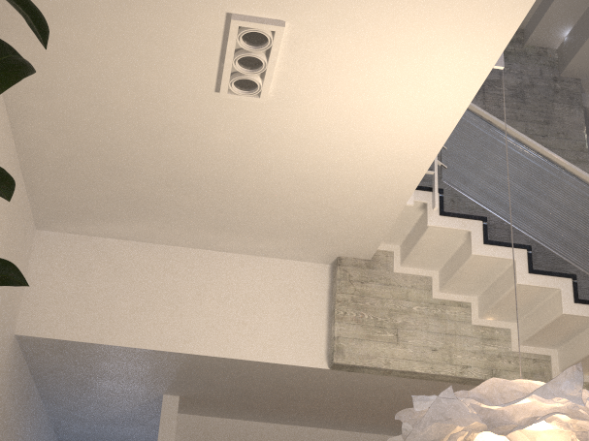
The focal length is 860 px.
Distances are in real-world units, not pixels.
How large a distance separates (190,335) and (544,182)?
2.68 m

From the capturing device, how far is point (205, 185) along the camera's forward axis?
18.1 ft

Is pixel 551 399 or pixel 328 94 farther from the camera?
pixel 328 94

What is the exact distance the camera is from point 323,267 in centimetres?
655

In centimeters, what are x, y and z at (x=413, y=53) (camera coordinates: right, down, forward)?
(58, -81, 421)

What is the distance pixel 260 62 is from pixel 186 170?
4.16ft

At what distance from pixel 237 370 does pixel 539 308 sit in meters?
2.21

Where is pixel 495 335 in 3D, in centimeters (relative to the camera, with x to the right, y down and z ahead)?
(146, 84, 634)

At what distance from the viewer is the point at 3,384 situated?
18.8ft

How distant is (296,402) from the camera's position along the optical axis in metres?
7.13

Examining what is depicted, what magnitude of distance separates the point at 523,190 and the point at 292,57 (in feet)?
7.50

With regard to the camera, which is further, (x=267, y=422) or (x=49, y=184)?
(x=267, y=422)

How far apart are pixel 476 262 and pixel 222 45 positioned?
256 cm

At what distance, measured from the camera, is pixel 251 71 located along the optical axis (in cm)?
436

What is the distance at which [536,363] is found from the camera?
6301 mm

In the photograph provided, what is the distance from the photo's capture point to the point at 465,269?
600 cm

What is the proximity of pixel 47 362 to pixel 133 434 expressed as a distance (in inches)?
97.5

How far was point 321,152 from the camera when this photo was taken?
16.7 ft

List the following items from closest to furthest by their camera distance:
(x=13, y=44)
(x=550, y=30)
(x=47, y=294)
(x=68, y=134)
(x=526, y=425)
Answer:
(x=526, y=425), (x=13, y=44), (x=68, y=134), (x=47, y=294), (x=550, y=30)

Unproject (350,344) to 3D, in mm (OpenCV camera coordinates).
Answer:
(398, 884, 6123)

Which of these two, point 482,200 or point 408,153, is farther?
point 482,200

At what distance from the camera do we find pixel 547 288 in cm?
577

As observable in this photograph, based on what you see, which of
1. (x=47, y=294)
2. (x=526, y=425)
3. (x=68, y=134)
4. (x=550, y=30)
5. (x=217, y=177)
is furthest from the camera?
(x=550, y=30)
